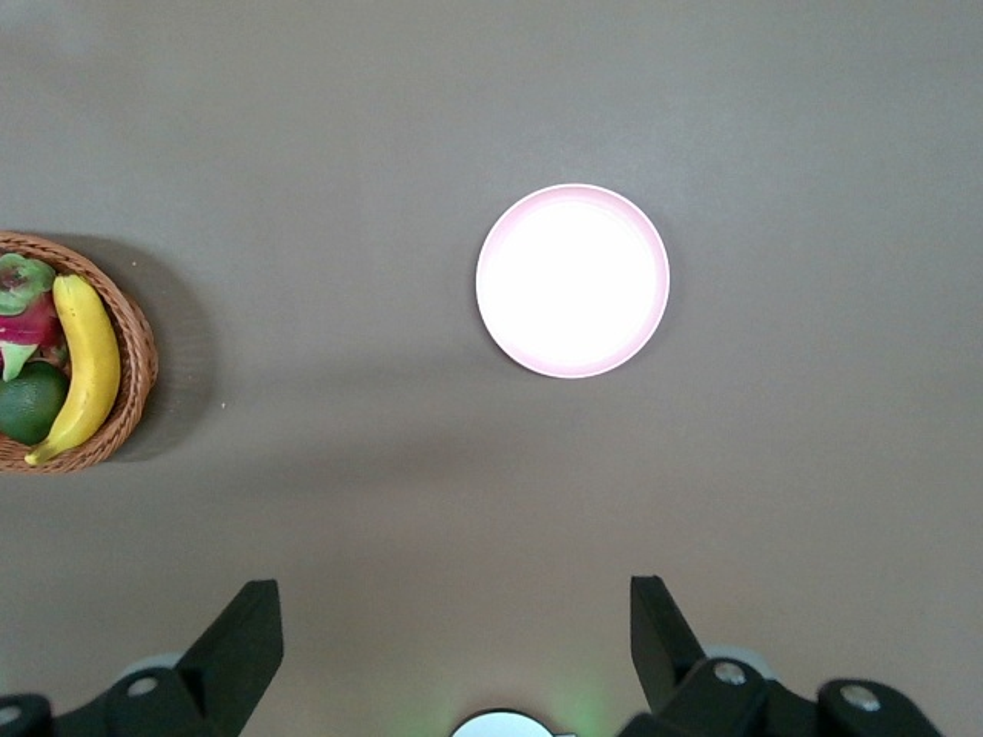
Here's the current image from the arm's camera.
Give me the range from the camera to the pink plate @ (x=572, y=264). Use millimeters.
~619 mm
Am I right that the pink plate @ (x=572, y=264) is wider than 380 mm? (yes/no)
no
